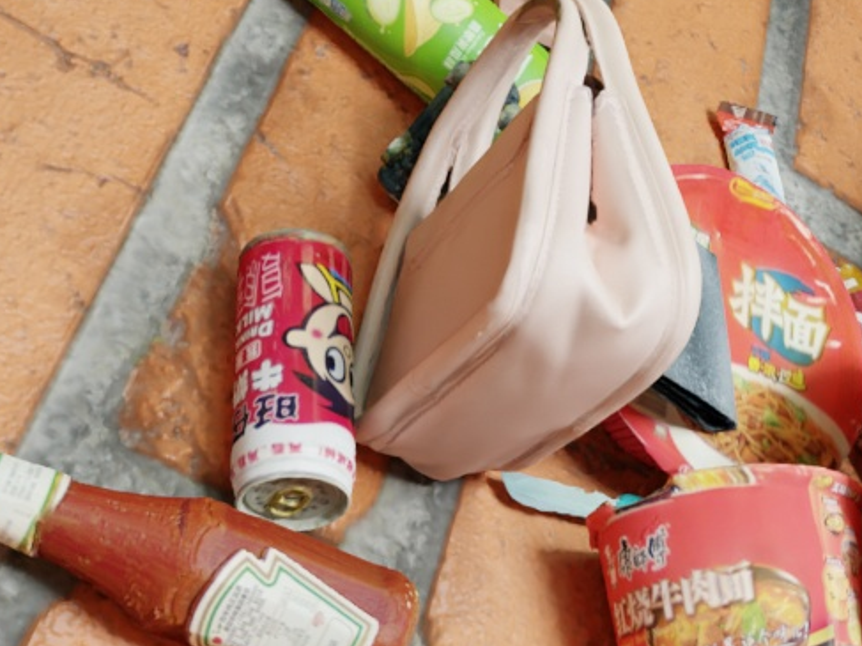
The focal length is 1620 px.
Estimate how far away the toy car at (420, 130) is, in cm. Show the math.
Edge pixels: (387, 196), (516, 85)
Physical size: about 9.1 cm
Apparent size = sqrt((516 - 387)^2 + (196 - 85)^2) = 170 px
Depth = focal length * physical size / apparent size = 1620 * 9.1 / 170 = 86.7 cm
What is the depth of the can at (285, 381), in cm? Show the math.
Edge pixels: (293, 231), (293, 530)
Physical size: about 13.5 cm
Apparent size = 530 - 231 = 299 px
Depth = focal length * physical size / apparent size = 1620 * 13.5 / 299 = 73.1 cm
